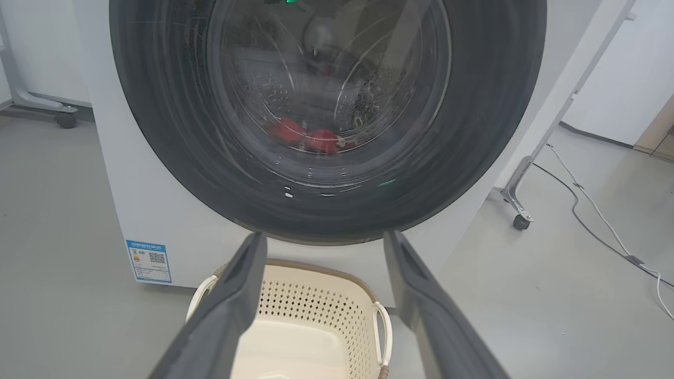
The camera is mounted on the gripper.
Query: Give a pixel on the basket, and its distance along the optical axis in mm. (Use 'none' if it's out of view.)
Result: (x=308, y=297), 514 mm
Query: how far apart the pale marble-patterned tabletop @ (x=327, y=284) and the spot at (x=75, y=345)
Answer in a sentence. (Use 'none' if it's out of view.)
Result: none
Query: What is the distance between the camera and the spot at (x=230, y=33)? Answer in a sentence.
Result: The camera is 331 mm from the spot at (x=230, y=33).
